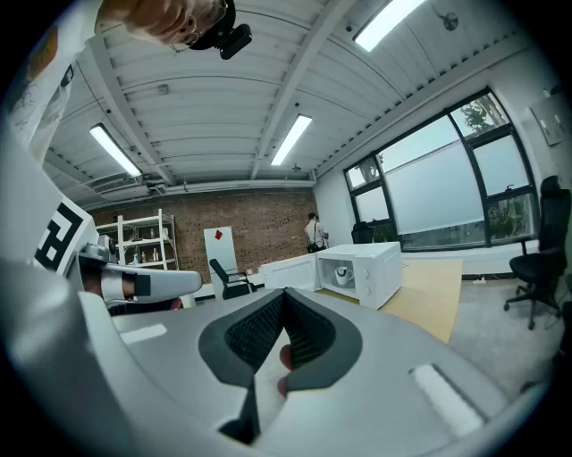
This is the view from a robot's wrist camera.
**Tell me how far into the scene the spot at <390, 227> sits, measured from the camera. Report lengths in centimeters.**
I'd estimate 235.0 centimeters.

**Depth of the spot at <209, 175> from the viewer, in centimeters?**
Roughly 286.6 centimeters.

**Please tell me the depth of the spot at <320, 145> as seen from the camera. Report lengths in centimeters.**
Depth: 251.1 centimeters.

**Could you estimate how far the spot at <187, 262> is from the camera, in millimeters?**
It's 2583 millimeters away.

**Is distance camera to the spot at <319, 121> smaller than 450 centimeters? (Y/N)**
Y

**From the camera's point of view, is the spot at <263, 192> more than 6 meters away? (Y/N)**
N

